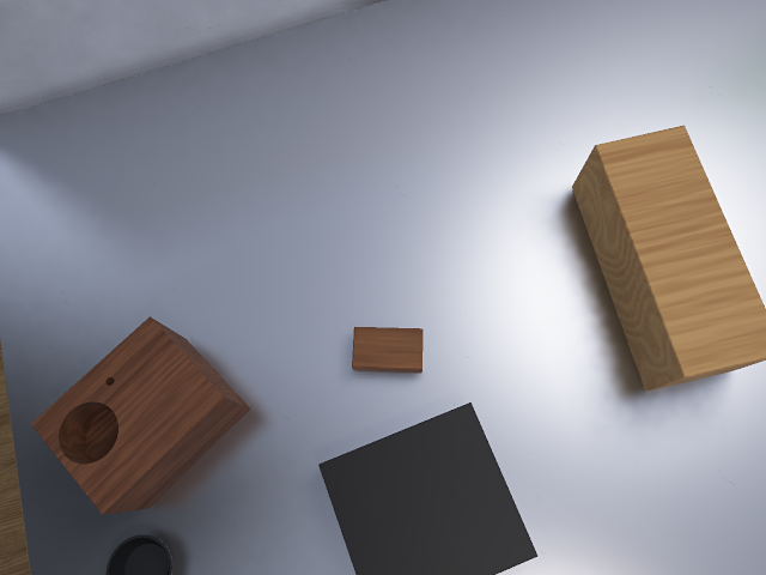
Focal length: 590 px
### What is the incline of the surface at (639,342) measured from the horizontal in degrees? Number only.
90

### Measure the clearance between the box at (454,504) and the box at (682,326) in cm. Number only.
14.6

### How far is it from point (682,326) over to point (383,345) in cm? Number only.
23.6

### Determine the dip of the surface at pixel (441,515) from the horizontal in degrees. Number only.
0

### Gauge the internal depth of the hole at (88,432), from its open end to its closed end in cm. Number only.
3.9

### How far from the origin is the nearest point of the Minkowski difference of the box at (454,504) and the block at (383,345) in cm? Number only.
4.1

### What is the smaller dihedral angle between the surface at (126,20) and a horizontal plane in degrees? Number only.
90

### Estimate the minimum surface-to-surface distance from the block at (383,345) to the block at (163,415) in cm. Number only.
9.6

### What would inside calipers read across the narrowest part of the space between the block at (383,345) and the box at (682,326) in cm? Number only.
17.4

